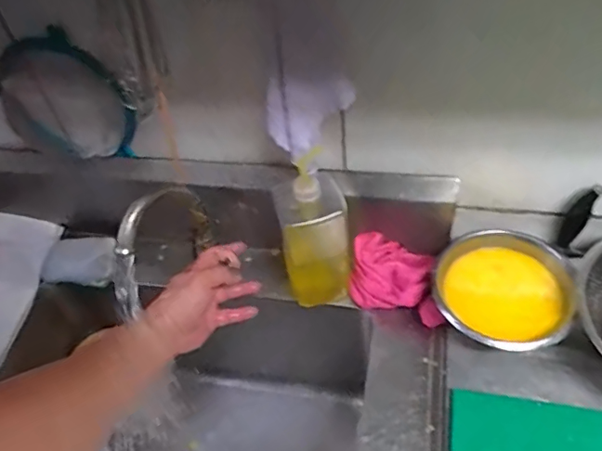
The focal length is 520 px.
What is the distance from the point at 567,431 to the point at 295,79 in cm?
48.0

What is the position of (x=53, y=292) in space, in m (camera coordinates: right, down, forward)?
(-0.375, 0.102, 0.798)

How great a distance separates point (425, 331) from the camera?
686 millimetres

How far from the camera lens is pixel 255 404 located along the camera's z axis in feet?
3.14

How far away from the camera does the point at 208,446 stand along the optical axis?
3.032ft

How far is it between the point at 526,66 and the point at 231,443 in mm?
773

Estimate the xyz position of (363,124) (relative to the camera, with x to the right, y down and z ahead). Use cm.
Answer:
(7.9, -12.6, 64.9)

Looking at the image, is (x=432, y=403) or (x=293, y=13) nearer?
(x=293, y=13)

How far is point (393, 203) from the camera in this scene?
2.274 feet

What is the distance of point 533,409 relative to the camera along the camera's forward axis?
0.58 meters

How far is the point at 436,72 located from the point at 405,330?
0.34 m

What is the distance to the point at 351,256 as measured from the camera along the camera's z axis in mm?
734

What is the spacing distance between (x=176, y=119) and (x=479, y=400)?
49.0cm

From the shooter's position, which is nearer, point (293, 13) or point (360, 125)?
point (293, 13)

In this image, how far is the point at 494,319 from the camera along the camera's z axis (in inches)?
24.76

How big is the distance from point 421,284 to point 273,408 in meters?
0.43

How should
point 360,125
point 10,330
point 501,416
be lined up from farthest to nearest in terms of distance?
1. point 10,330
2. point 360,125
3. point 501,416

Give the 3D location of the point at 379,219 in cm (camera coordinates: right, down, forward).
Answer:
(11.0, -0.8, 72.2)

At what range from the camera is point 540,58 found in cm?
69.8

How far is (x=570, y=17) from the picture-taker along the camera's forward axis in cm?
67.3

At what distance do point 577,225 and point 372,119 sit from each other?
0.30 metres

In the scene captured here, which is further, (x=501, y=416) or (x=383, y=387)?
(x=383, y=387)

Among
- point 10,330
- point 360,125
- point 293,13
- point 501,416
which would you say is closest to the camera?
point 293,13
